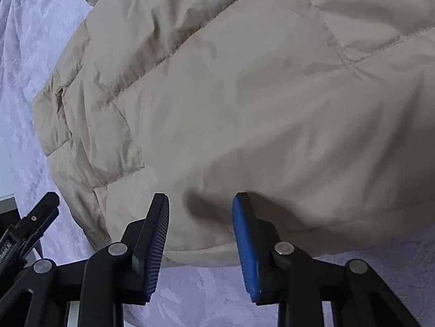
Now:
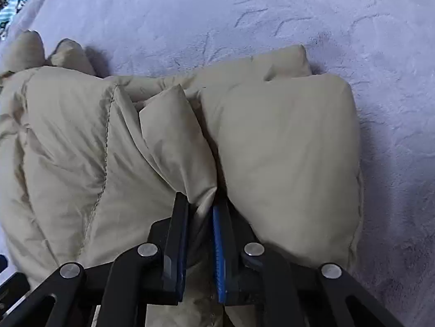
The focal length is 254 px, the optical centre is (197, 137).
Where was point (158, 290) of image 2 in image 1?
on the gripper
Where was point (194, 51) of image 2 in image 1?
out of view
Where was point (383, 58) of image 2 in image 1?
out of view
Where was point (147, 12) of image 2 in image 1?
out of view
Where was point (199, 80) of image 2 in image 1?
out of view
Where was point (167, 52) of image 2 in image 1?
out of view
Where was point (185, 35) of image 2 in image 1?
out of view
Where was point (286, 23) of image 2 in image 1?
out of view
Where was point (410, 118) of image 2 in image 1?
out of view
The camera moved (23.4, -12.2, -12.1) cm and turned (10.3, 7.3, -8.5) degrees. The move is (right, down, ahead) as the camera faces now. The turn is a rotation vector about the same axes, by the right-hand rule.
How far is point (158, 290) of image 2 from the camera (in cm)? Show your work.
Match in image 1: it moves with the camera, so can't triangulate
Depth ≈ 6.4 cm
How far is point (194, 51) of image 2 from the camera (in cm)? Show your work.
Match in image 1: out of view, so can't triangulate
Depth ≈ 19.9 cm
